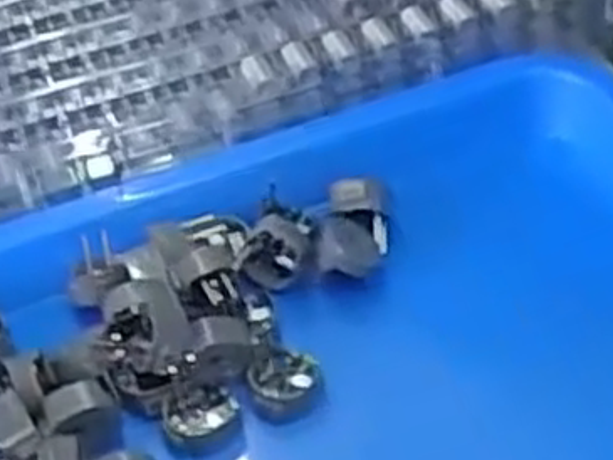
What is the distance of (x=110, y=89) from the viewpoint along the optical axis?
53.4 cm

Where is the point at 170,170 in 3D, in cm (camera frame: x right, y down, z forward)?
(-5.9, -2.6, 49.7)

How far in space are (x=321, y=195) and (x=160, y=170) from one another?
0.071 meters

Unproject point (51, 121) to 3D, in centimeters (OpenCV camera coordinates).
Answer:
(-11.6, -4.9, 52.0)

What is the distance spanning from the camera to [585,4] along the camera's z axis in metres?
0.552

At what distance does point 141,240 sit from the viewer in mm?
484

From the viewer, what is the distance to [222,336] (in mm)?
436

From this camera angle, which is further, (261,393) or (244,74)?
(244,74)

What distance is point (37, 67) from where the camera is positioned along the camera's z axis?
554 millimetres

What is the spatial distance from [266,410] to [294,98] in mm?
151

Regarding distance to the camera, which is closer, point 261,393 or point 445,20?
point 261,393

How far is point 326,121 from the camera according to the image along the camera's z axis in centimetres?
50.7

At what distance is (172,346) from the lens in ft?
1.412

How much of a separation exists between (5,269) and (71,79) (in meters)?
0.114

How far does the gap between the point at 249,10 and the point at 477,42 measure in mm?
119

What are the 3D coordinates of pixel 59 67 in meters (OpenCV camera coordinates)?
(-0.120, -0.078, 0.553)

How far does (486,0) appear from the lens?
55.0 centimetres

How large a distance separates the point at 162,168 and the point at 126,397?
11.3 cm

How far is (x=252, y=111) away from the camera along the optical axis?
51.5cm

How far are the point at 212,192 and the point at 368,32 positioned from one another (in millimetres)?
111
